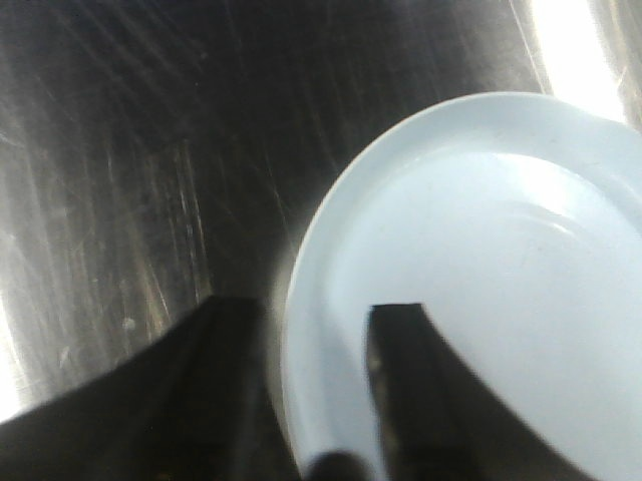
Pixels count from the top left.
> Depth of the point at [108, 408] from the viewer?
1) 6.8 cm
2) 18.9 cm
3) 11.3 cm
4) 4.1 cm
1)
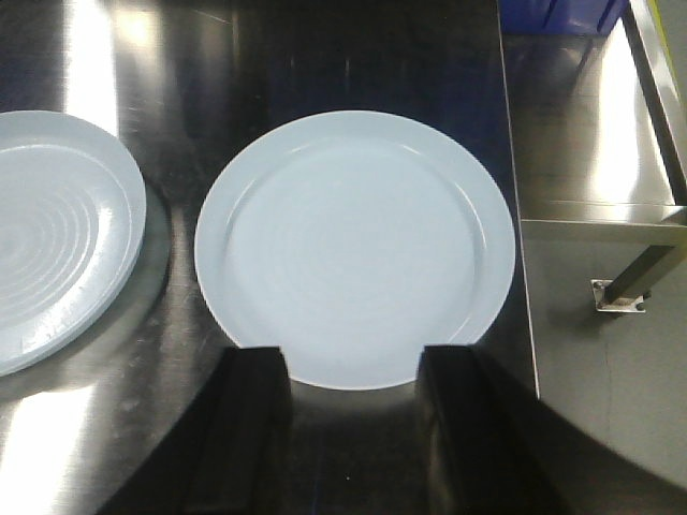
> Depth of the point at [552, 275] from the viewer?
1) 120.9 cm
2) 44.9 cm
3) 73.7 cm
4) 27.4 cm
1)
